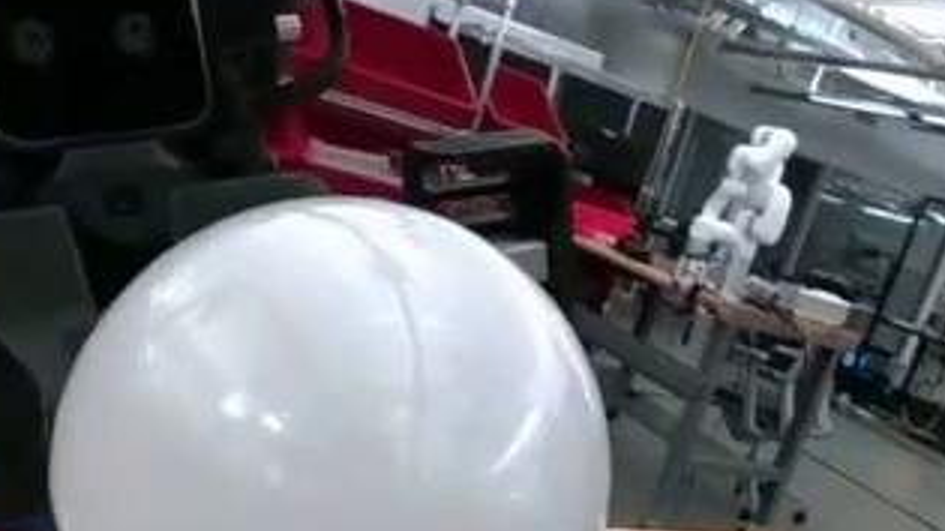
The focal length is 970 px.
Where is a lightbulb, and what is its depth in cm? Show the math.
Pixel: (331, 451)
Edges: (52, 489), (610, 489)
Size in the image = 610 − 52 = 558 px
True size ≈ 5.8 cm
Depth = focal length × true size ÷ size in the image = 970 × 5.8 ÷ 558 = 10.1 cm
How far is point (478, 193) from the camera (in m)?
0.23
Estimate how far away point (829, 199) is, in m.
5.72
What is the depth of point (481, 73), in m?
3.49
